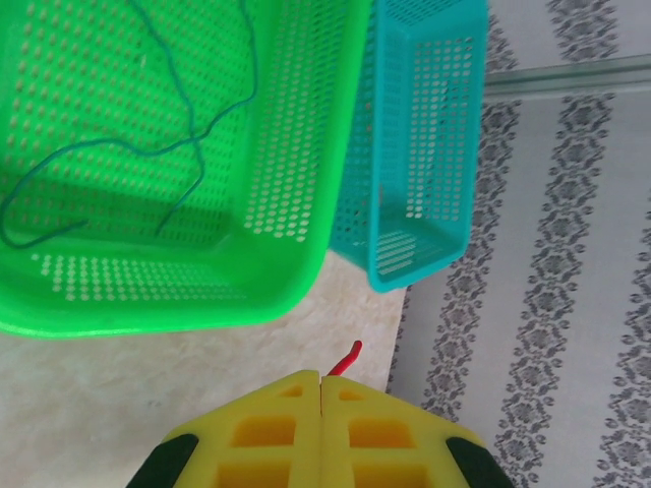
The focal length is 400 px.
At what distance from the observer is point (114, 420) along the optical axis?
0.332m

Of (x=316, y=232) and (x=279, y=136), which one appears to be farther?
(x=279, y=136)

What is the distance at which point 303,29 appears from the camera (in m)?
0.361

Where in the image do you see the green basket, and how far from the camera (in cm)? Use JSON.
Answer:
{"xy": [153, 315], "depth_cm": 24.1}

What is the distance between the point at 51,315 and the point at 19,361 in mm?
113

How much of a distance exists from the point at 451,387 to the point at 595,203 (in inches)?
14.94

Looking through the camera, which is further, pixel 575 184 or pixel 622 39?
pixel 575 184

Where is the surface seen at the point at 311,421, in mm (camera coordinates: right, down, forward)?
(-1, 30, 69)

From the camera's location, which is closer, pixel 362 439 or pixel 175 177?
pixel 362 439

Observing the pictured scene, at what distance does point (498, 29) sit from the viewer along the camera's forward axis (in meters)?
0.575

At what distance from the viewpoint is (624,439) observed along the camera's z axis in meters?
0.547

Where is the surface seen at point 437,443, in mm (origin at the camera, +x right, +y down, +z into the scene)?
(19, 31, 62)

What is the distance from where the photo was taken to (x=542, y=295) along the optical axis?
0.632 meters

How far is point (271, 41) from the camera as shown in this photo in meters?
0.372

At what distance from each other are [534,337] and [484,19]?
472mm

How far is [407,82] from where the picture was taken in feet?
1.907

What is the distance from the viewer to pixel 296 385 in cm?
8.4

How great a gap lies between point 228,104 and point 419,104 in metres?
0.331
